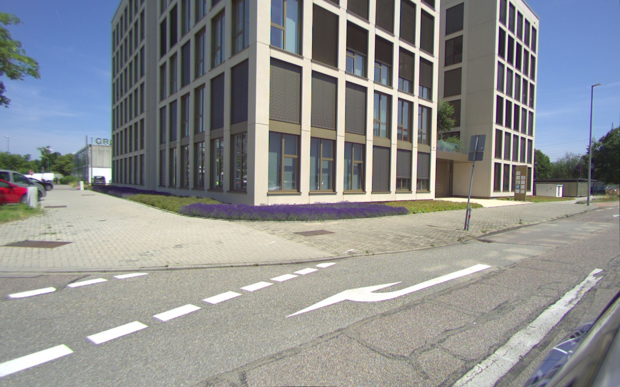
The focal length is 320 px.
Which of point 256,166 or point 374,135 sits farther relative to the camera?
point 374,135

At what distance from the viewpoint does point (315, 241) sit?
8.75 m

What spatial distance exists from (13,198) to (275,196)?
43.1 feet

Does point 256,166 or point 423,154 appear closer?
point 256,166

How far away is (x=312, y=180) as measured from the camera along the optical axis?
60.2ft

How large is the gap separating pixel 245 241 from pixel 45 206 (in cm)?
1377

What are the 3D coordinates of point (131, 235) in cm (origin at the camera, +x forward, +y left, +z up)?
(894, 486, -122)

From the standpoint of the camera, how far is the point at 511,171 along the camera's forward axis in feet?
122

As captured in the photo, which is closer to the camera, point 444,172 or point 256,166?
point 256,166

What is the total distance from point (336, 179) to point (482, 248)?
35.5 ft

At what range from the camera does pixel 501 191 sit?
1384 inches

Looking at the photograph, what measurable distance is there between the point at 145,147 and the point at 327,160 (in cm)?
2086

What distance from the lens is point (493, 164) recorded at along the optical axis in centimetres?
3372

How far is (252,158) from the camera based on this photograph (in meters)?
15.5

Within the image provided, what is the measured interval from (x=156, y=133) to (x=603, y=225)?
30.2 metres

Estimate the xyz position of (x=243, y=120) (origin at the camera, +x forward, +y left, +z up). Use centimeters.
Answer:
(1659, 323, 347)

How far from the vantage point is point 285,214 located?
40.1 ft

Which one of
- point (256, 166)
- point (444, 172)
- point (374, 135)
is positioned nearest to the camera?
point (256, 166)

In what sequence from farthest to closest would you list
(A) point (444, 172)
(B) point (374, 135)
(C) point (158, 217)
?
(A) point (444, 172) → (B) point (374, 135) → (C) point (158, 217)

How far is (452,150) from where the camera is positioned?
33745 millimetres

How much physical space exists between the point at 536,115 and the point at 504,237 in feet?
135

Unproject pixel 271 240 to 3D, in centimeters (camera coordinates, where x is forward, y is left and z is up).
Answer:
(872, 95, -134)

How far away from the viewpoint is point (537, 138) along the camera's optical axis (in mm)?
42771
